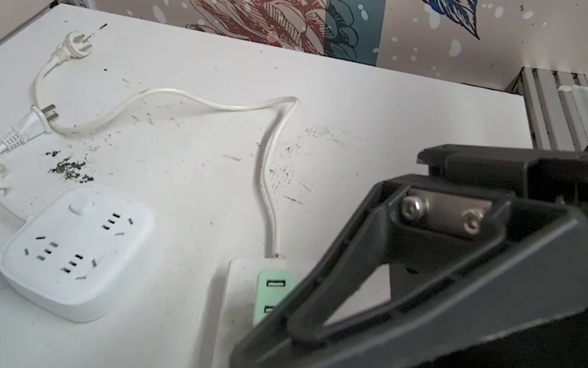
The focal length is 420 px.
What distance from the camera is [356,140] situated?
48.7cm

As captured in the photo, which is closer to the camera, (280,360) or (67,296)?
(280,360)

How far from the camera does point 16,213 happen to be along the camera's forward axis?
15.67 inches

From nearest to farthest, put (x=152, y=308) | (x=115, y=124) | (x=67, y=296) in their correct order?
1. (x=67, y=296)
2. (x=152, y=308)
3. (x=115, y=124)

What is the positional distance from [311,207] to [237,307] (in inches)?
5.19

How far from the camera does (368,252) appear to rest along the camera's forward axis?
0.115m

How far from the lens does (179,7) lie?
684 millimetres

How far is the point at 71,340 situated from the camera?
342 millimetres

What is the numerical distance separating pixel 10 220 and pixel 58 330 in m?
0.125

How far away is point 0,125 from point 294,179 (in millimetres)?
331

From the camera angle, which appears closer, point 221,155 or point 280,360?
point 280,360

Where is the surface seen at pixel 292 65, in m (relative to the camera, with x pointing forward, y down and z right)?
(0.581, -0.157, 0.001)

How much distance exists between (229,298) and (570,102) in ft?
1.677

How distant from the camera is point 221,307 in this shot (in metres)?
0.326

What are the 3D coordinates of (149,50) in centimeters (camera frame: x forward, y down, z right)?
(59.2, -17.4, -19.8)

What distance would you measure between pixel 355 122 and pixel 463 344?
436 mm

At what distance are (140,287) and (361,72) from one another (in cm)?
37.8

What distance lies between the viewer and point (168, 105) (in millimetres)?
520

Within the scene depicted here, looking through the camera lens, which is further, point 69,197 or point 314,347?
point 69,197

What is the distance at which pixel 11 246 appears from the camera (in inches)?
14.11

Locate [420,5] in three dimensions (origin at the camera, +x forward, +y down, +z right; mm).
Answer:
(565, -235, 179)

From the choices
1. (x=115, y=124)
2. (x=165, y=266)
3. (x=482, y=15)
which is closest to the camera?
(x=165, y=266)

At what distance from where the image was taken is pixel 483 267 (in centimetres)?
8.6
